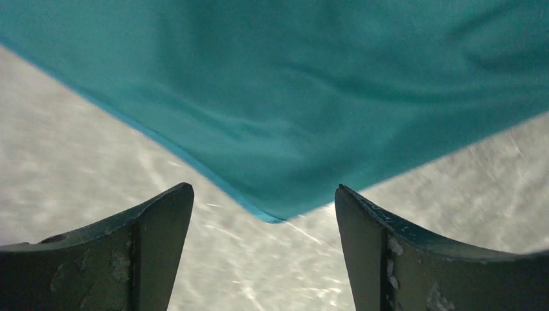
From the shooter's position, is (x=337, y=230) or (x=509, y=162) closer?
(x=509, y=162)

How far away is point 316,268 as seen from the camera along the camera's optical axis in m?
0.268

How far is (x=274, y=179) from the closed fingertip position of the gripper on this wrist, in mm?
86

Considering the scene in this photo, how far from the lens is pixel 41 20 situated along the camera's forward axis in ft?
0.721

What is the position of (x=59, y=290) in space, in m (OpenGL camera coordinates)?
(-0.045, -0.028, -0.058)

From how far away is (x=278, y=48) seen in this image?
195mm

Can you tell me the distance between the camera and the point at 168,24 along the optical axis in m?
0.203

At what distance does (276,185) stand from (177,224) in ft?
0.393

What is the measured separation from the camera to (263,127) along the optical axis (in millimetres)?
221

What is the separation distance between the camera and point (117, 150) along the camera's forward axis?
0.257m

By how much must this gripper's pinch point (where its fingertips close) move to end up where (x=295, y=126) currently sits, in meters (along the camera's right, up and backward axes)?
(0.023, 0.041, -0.066)

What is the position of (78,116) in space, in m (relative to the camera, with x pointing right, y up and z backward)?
(-0.176, 0.037, -0.250)

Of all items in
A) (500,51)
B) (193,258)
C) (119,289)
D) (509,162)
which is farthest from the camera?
(193,258)

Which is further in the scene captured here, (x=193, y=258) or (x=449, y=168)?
(x=193, y=258)

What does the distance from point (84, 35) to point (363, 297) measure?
26.2cm

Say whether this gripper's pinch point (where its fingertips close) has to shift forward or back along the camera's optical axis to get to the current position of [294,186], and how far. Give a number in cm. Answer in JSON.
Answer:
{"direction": "forward", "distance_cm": 8.5}

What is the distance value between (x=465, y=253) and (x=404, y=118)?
0.499 feet

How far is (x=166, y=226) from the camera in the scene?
0.114 meters

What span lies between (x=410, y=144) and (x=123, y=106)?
0.768ft

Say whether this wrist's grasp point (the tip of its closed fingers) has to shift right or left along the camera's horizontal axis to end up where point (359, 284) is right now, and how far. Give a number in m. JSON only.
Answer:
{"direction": "right", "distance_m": 0.039}

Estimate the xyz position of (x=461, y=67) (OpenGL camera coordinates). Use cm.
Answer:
(12.2, 5.8, -17.9)

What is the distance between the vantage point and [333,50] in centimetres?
18.9

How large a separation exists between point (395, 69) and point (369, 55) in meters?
0.020

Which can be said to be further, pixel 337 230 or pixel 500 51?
pixel 337 230

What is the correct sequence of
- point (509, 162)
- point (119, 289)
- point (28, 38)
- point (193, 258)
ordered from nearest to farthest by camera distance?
point (119, 289)
point (509, 162)
point (28, 38)
point (193, 258)

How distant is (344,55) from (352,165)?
0.082m

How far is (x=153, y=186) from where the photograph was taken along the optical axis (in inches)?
10.46
